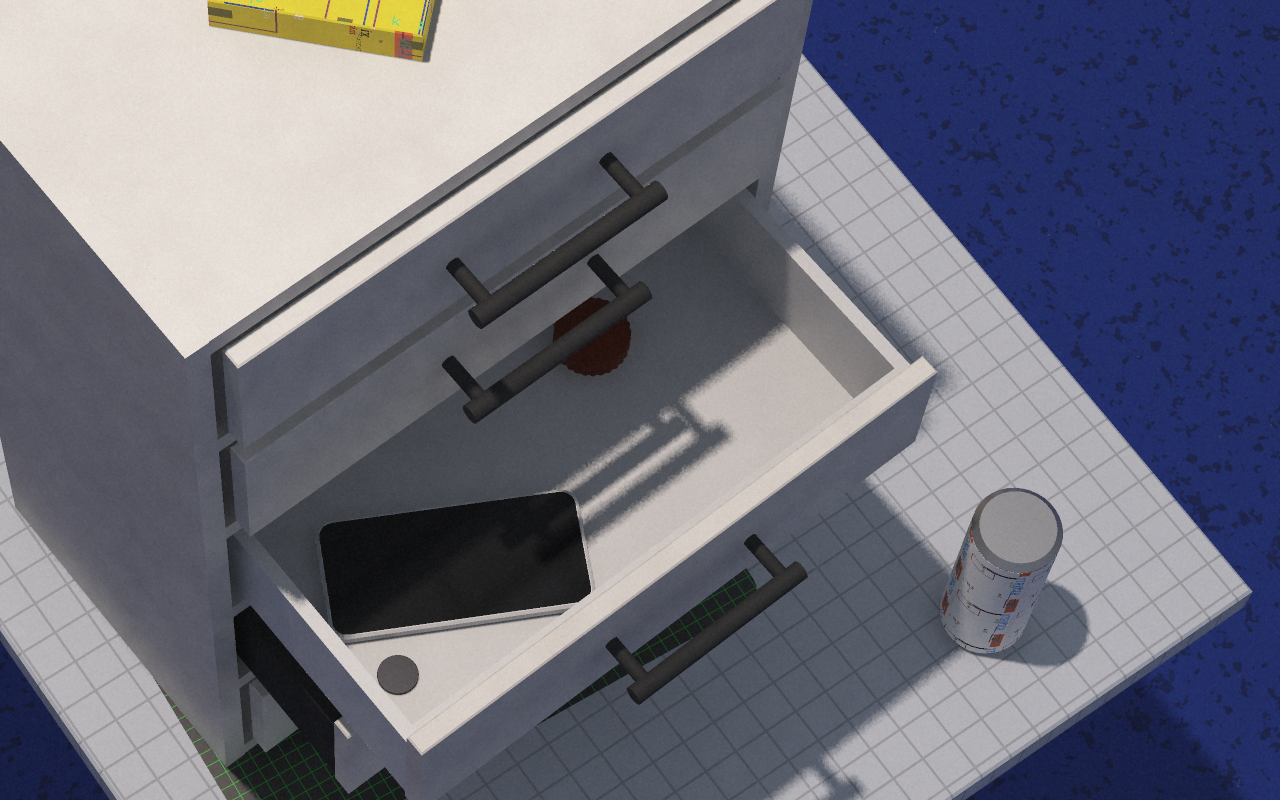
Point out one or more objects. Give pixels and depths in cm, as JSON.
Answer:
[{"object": "can", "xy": [1000, 570], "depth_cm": 204.2}]

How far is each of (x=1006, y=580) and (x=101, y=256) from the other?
645mm

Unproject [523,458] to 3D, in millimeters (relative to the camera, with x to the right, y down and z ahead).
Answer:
(-63, 32, 1941)

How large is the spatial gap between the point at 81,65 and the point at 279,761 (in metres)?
0.566

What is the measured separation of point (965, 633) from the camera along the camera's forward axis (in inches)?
84.04

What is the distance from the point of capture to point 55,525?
208.4 cm

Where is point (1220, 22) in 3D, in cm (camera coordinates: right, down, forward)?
(50.3, -32.7, 310.2)

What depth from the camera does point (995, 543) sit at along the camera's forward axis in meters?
2.041

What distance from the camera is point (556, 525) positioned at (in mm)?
1916

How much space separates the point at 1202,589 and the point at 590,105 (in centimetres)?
66.3

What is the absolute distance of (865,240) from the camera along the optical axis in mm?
2274

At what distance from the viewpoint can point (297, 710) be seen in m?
1.954

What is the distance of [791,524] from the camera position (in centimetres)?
191.9

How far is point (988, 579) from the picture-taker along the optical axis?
205.9cm

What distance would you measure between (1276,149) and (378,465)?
133.4cm

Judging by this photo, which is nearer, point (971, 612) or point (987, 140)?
point (971, 612)

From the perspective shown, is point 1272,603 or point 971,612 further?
point 1272,603

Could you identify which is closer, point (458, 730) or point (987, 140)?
point (458, 730)
